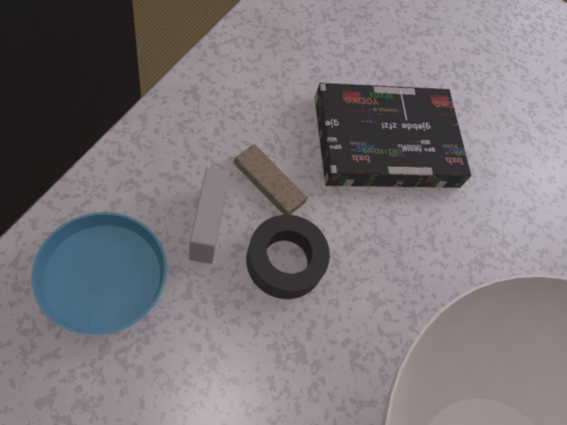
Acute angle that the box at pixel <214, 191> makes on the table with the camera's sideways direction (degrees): 83
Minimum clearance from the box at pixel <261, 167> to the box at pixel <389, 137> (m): 0.02
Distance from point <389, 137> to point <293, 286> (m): 0.15
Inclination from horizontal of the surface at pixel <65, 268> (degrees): 0
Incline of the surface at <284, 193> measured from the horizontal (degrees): 0
